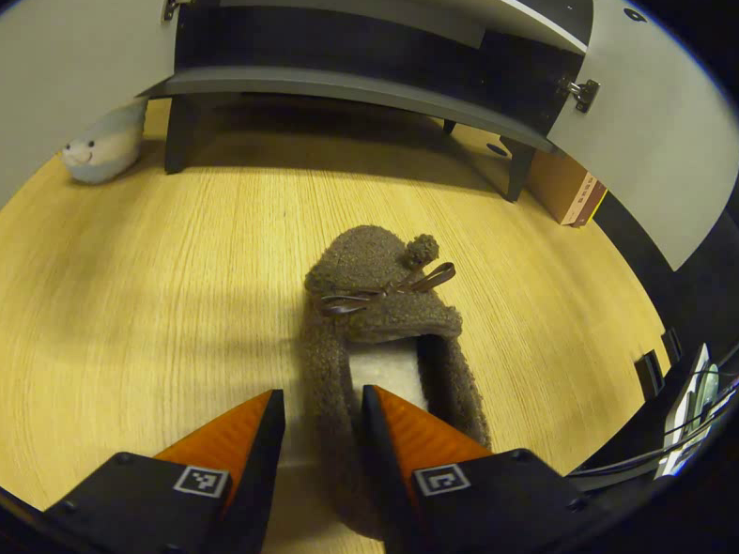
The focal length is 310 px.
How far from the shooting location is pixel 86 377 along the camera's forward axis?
0.126 meters

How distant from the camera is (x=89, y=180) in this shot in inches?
8.20

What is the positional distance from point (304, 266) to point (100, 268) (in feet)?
0.599

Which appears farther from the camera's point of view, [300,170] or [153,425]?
[300,170]

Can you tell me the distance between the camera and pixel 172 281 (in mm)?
197

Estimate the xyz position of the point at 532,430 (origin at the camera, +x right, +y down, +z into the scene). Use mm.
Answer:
(147, 149, 199)

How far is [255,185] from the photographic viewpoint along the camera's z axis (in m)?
0.295

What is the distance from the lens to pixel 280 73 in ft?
0.726

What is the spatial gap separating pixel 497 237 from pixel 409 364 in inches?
9.78

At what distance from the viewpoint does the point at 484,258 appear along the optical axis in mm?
319

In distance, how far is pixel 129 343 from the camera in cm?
15.5

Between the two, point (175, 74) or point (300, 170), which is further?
point (300, 170)

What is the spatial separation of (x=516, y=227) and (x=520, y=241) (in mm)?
34

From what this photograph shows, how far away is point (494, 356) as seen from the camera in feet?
0.783

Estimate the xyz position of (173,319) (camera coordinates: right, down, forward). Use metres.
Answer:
(-0.138, 0.037, 0.179)

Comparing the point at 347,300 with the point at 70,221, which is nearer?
the point at 347,300

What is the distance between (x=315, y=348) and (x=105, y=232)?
23.6 cm
